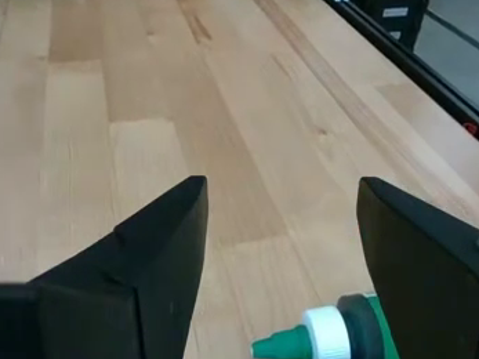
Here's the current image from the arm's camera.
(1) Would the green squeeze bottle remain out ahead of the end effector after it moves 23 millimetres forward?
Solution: Yes.
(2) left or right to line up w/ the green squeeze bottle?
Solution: Right.
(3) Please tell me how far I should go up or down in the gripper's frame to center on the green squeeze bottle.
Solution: Down by 97 millimetres.
